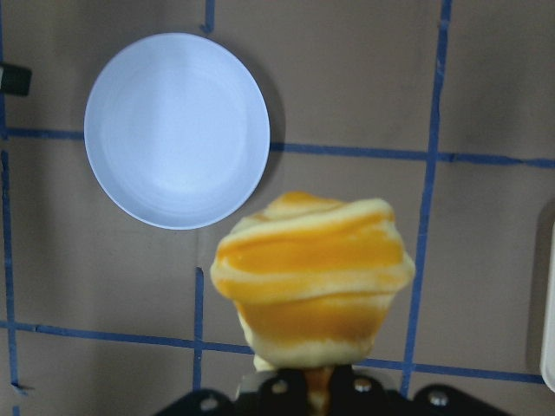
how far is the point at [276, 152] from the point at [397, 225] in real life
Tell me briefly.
Estimated: 15.6 cm.
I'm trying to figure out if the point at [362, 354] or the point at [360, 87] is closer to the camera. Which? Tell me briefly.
That's the point at [362, 354].
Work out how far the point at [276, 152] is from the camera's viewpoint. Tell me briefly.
44.3 cm.
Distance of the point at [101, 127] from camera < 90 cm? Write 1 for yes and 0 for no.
1
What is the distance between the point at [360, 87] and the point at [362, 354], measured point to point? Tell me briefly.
34.9 cm or so.
